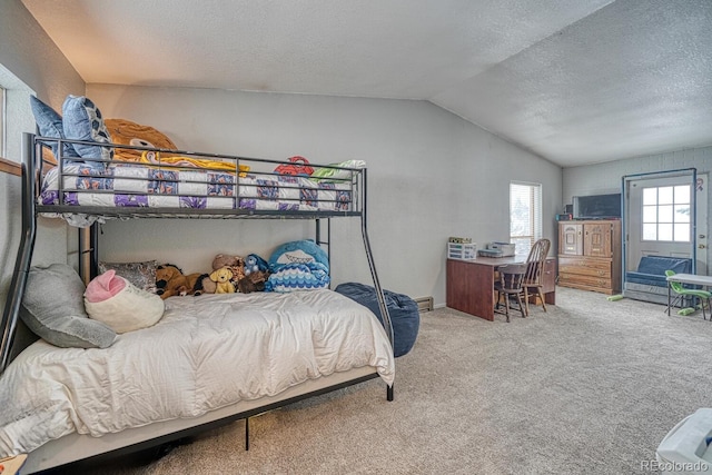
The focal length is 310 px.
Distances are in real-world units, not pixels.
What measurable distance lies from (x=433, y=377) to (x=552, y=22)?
288cm

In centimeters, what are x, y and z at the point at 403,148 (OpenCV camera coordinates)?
(60, -113, 397)

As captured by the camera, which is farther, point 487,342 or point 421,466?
point 487,342

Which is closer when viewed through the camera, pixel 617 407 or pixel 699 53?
pixel 617 407

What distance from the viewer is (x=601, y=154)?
511cm

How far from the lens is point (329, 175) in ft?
7.85

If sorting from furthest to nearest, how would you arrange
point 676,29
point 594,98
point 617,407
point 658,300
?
point 658,300, point 594,98, point 676,29, point 617,407

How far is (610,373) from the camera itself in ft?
7.93

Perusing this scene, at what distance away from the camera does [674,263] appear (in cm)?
445

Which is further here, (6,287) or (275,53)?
(275,53)

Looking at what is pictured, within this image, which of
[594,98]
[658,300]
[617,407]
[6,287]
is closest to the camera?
[6,287]

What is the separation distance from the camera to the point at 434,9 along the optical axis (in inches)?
82.1

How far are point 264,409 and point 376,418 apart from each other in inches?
26.4

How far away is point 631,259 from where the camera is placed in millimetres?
4938

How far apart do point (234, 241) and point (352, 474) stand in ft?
7.19

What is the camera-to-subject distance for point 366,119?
370 centimetres

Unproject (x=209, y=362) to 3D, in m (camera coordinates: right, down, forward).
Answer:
(-0.71, 0.60, 1.51)

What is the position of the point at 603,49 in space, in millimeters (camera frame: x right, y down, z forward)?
(2103, -1598, 2650)

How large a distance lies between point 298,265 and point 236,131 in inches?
56.6

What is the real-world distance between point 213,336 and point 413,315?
4.96 ft

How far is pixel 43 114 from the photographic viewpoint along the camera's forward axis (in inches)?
62.2

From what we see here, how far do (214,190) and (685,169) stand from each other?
5.68 meters

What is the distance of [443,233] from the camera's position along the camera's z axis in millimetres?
4336
